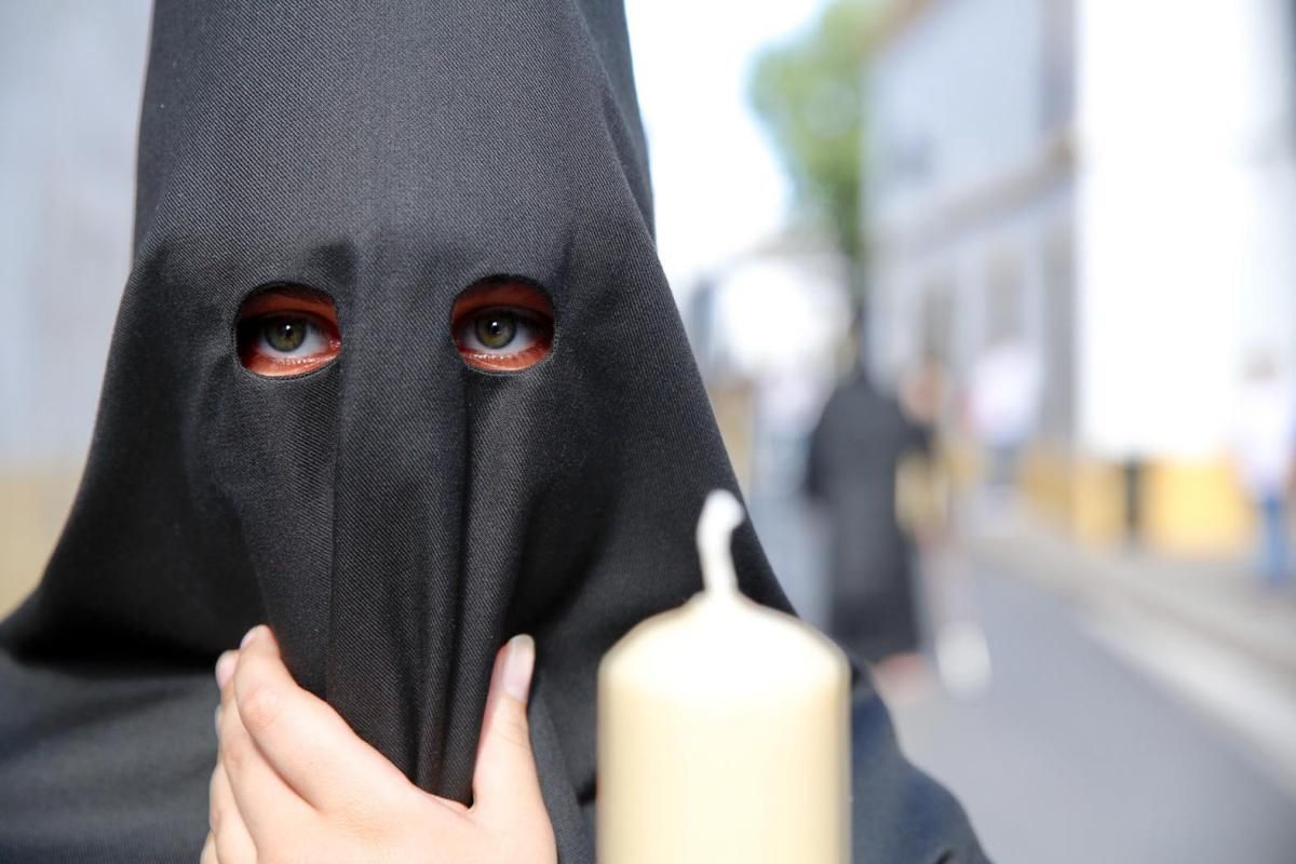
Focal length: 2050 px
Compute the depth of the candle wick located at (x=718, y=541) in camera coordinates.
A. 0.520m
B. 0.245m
A. 0.520m
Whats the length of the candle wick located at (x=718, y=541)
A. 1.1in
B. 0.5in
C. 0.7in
A. 1.1in
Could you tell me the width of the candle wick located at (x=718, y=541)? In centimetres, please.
0.8cm
